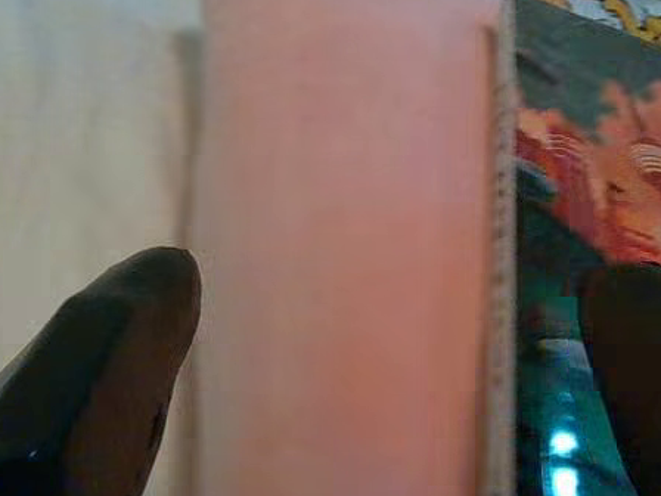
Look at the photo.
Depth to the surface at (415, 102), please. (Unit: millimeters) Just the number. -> 165
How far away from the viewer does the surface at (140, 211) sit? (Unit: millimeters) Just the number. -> 231
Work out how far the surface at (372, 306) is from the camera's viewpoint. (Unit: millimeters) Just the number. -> 142
